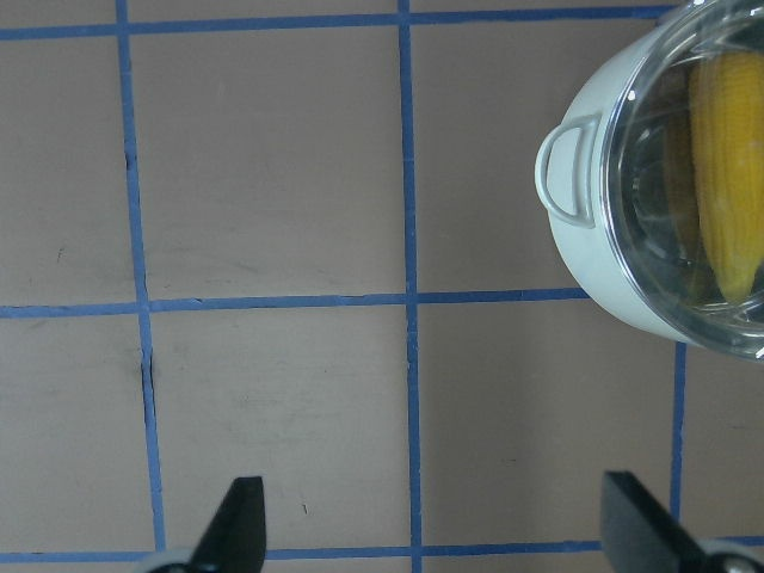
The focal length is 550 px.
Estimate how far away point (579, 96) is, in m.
0.448
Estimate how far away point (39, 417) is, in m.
0.507
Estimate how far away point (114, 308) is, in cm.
49.5
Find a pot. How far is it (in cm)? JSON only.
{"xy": [585, 239], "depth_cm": 39.8}
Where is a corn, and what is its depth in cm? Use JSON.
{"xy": [732, 180], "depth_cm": 39.4}
